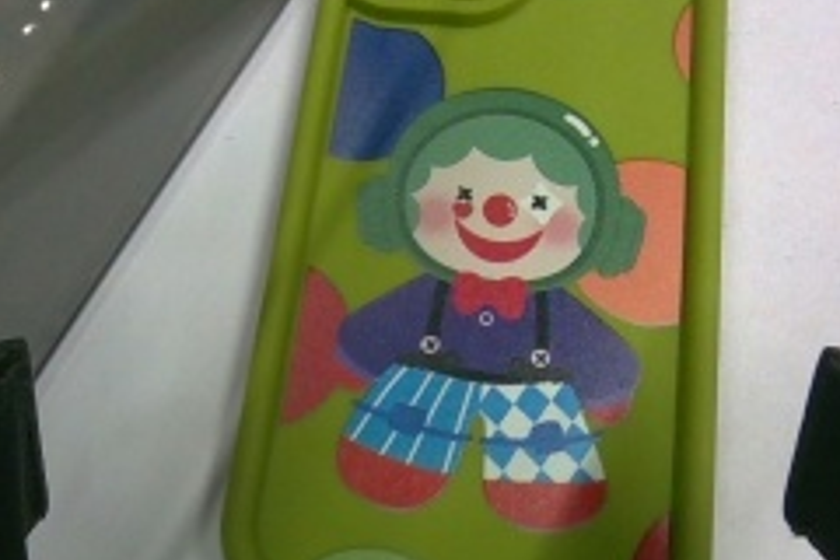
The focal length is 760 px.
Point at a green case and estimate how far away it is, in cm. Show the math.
Pixel: (470, 509)
Edges: (271, 286), (715, 301)
Apparent span = sqrt((715 - 271)**2 + (301 - 286)**2) = 444 px
Actual span ~ 7.4 cm
Depth = focal length * actual span / apparent span = 760 * 7.4 / 444 = 12.7 cm
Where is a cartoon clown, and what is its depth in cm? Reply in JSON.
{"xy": [484, 351], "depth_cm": 12.7}
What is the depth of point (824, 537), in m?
0.083
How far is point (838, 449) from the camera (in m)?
0.080
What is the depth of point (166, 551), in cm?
13.3
